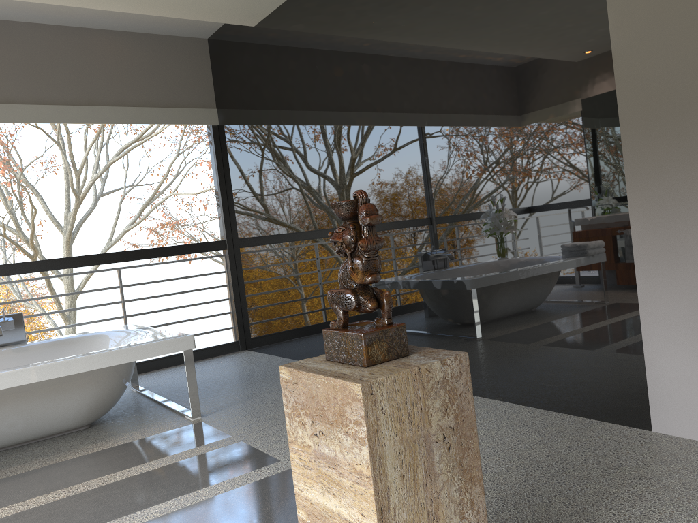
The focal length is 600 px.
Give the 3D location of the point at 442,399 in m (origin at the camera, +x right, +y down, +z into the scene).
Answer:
(0.19, 0.30, 1.25)

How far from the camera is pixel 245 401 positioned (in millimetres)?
3888

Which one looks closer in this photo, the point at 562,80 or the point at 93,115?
the point at 562,80

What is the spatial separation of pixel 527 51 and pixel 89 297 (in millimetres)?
5347

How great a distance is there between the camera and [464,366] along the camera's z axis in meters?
1.29

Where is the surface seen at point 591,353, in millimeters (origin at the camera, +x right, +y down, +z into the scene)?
(1105, 449, 2755)

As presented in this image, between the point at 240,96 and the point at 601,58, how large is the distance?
347cm

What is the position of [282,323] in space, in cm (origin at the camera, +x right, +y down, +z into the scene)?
(-57, 59, 517)

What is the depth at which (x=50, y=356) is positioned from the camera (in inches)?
164

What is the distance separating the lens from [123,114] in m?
5.26

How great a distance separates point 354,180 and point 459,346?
1.35 meters

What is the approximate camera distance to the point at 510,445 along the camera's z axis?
2.60 m

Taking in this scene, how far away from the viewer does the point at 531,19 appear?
9.20 feet

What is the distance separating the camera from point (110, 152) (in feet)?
23.2

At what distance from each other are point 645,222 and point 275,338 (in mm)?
3500

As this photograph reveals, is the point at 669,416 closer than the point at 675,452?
No

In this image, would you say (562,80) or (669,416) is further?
(562,80)

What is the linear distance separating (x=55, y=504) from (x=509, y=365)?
7.28 ft

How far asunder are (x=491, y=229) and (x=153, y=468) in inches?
80.5

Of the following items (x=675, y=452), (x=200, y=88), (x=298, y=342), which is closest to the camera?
(x=675, y=452)

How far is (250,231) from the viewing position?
216 inches

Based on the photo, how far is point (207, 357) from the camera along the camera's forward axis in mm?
5640

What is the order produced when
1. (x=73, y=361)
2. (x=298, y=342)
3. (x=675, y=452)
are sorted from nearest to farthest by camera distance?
1. (x=675, y=452)
2. (x=73, y=361)
3. (x=298, y=342)
